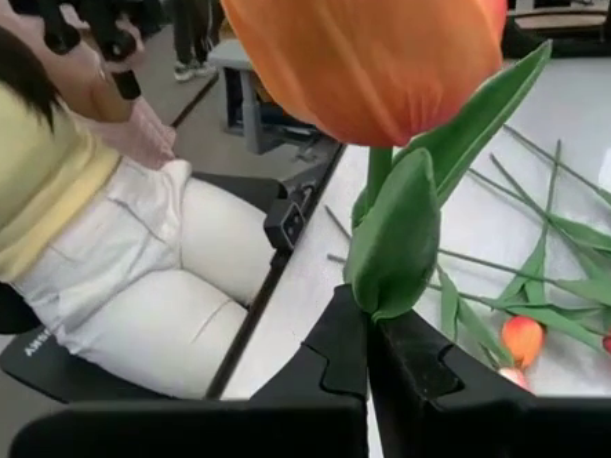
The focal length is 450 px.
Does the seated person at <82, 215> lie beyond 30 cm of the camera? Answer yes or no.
Yes
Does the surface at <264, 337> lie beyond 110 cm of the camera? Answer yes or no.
No
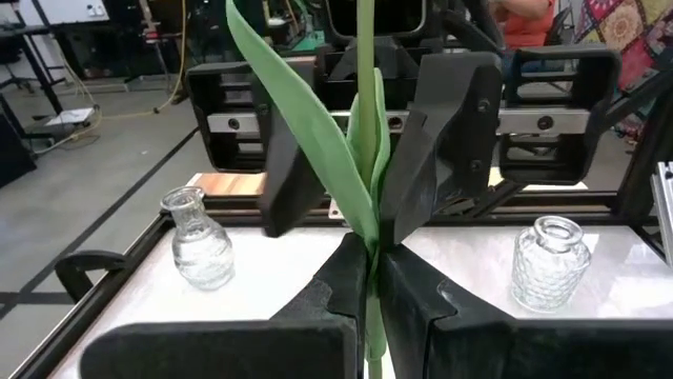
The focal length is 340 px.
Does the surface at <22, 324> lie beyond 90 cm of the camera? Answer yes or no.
Yes
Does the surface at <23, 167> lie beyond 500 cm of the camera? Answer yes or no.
No
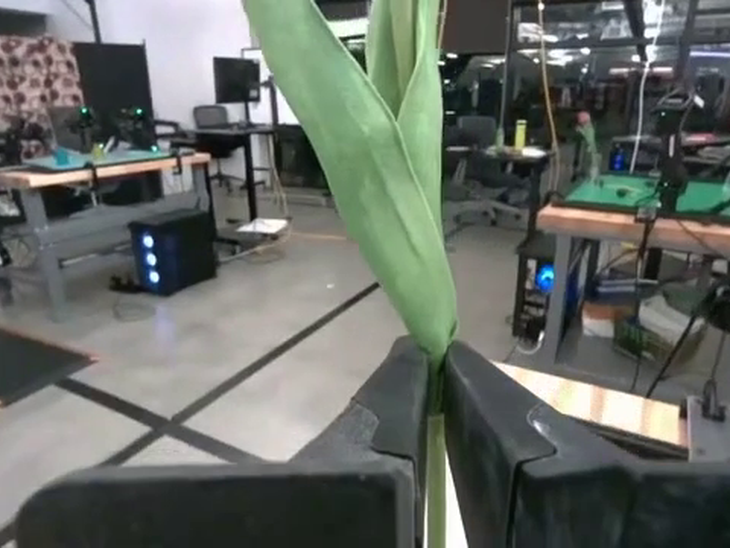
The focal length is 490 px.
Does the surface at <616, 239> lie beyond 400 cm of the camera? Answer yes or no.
No
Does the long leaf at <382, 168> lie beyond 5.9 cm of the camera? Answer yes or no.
Yes
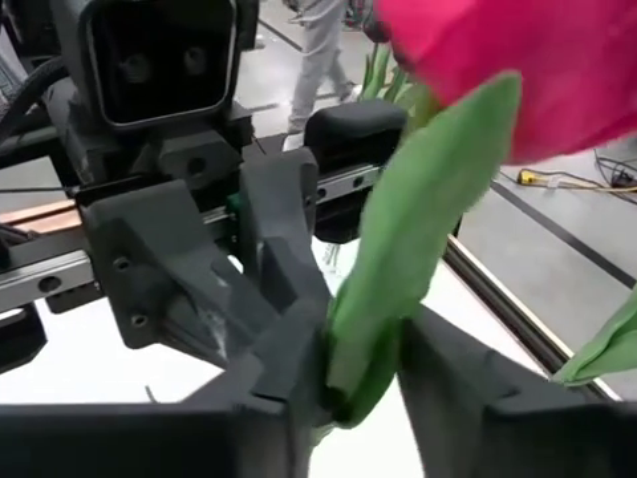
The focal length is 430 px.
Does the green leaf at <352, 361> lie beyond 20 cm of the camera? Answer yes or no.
No
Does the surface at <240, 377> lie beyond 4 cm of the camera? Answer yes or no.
Yes
